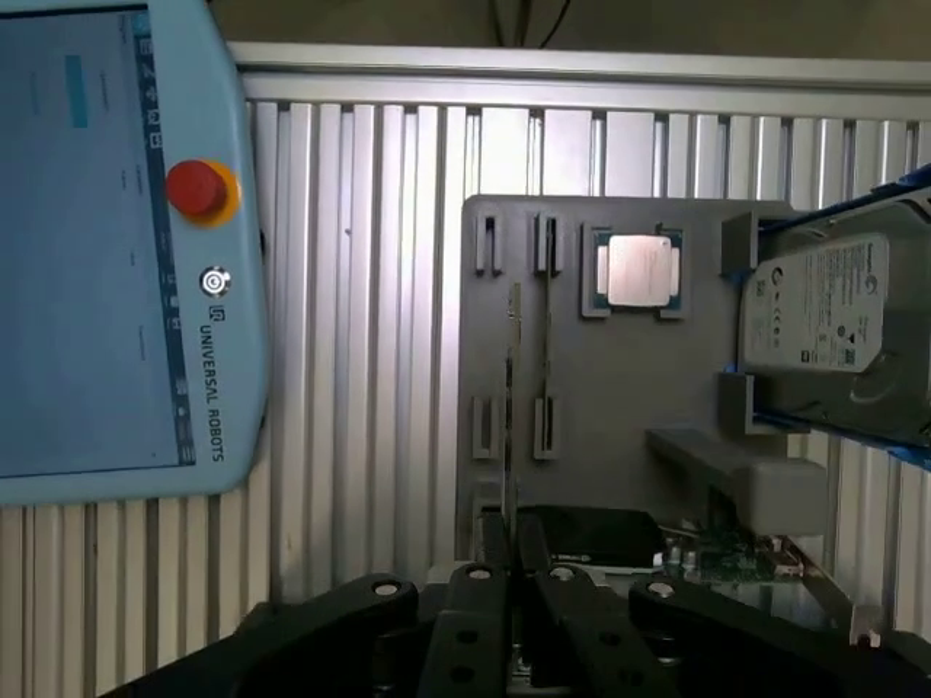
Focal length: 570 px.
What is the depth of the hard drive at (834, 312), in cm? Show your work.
Actual size ≈ 10.4 cm
Edges: (834, 207), (834, 429)
Size in the image = 429 - 207 = 222 px
Depth = focal length × actual size / size in the image = 570 × 10.4 / 222 = 26.7 cm
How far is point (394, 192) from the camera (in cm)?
36.2
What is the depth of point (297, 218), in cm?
36.1
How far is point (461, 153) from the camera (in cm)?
36.2
